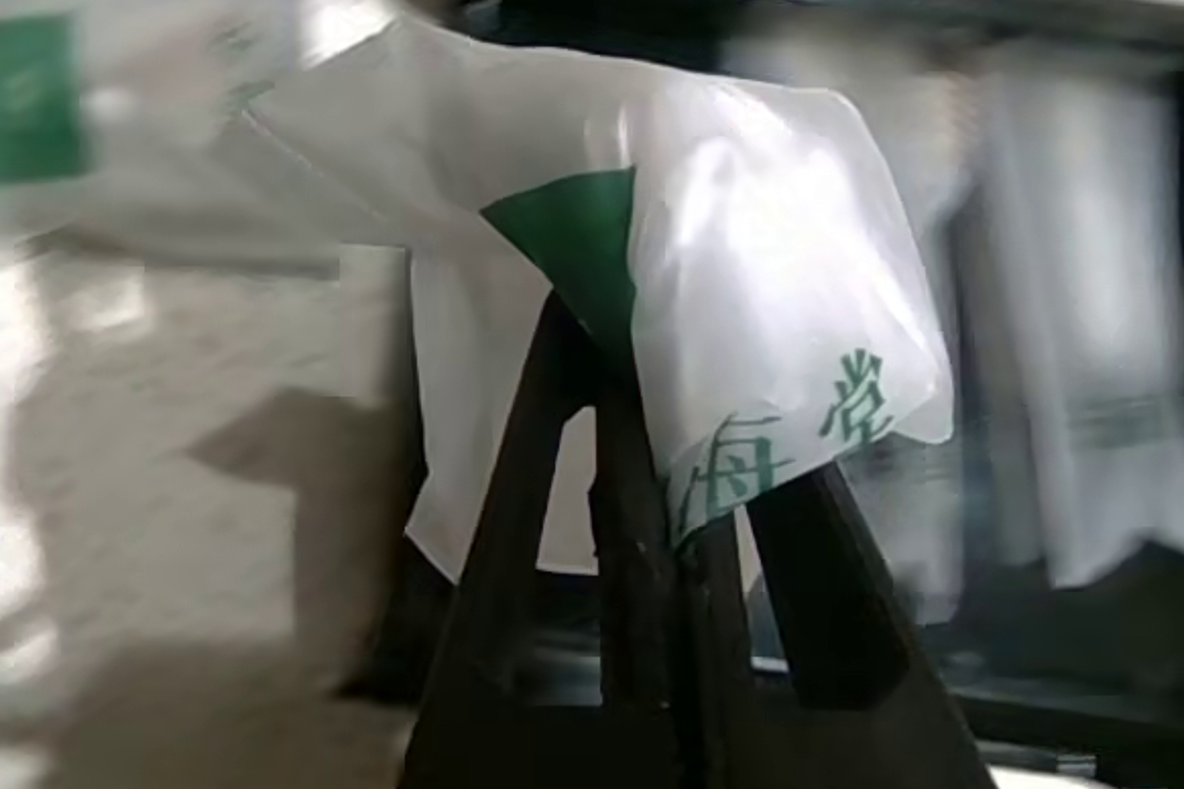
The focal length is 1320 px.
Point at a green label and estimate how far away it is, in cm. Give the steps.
Position in the image: (7, 90)
Endpoints: (0, 20), (17, 182)
Size in the image = √((17 - 0)² + (182 - 20)²) = 163 px
Physical size ≈ 3.3 cm
Depth = focal length × physical size / size in the image = 1320 × 3.3 / 163 = 26.7 cm
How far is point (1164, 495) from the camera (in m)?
0.27
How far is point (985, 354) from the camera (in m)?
0.27
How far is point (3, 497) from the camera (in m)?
0.26
